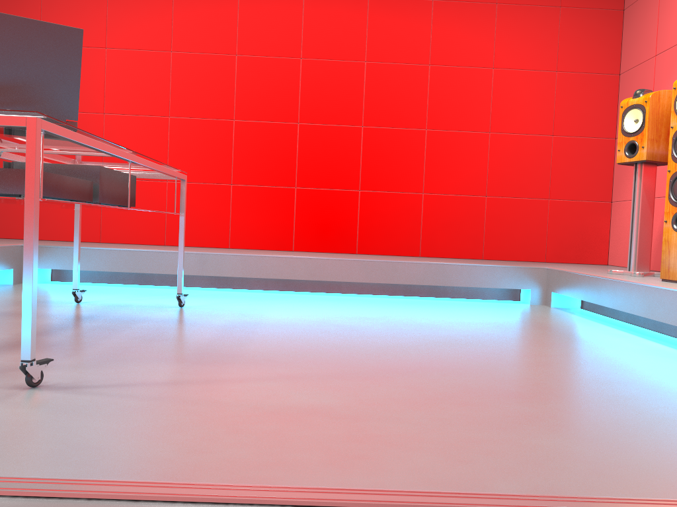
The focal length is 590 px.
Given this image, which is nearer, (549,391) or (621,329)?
(549,391)

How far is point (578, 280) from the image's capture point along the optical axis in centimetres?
336

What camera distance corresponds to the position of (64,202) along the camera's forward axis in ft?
5.50

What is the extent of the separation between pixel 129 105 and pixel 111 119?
6.8 inches

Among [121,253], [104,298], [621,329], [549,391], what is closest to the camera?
[549,391]

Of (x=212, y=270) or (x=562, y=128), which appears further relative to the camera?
(x=562, y=128)

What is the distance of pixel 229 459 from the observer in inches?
42.7

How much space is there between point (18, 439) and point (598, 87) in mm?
4674

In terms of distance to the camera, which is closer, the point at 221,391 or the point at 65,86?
the point at 221,391

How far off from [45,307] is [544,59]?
3922mm

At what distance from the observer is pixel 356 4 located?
14.9 feet

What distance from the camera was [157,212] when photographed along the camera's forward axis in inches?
99.6

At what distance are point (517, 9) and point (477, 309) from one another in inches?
101

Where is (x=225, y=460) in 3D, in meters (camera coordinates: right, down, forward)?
(-0.21, 0.38, 1.08)

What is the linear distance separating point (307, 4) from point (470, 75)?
1.38m

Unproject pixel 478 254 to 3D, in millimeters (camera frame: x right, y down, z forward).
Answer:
(1110, 8, 4631)

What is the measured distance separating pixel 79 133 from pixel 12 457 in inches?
40.1

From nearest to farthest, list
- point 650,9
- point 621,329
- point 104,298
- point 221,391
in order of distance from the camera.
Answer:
1. point 221,391
2. point 621,329
3. point 104,298
4. point 650,9

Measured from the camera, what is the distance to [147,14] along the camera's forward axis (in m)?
4.50

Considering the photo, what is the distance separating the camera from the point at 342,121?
4.56 metres

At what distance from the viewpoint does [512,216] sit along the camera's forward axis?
4.62 metres

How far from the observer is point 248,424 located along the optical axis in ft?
4.20

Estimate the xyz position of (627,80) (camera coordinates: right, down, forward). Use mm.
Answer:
(2207, -1324, 4473)
